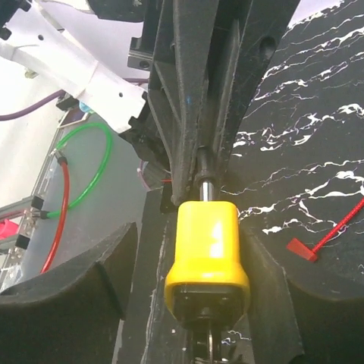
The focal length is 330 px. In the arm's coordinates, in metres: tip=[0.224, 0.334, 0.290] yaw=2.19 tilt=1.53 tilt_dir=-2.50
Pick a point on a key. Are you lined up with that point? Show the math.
Key: pixel (208, 345)
Where the gripper would land if lowered vertically: (331, 339)
Offset right in the image ≈ 0.011 m (as if seen from straight overhead; perspective puts the point's pixel left of the landing spot)
Offset up in the image ≈ -0.051 m
Image right, in the arm's axes = (cos(yaw), sin(yaw)) = (cos(2.19), sin(2.19)) = (-0.580, 0.814)
Image up, in the arm's axes = (-sin(yaw), cos(yaw)) = (-0.814, -0.580)
Move = offset right · image right + offset up · image up = 0.011 · (-0.580, 0.814) + (-0.051) · (-0.814, -0.580) = (0.035, 0.039) m
Target = tip + move = (0.224, 0.334) + (0.035, 0.039) = (0.259, 0.373) m
Length of the move = √(0.035² + 0.039²) = 0.052 m
Lined up (within 0.02 m)? 0.052 ≥ 0.02, so no
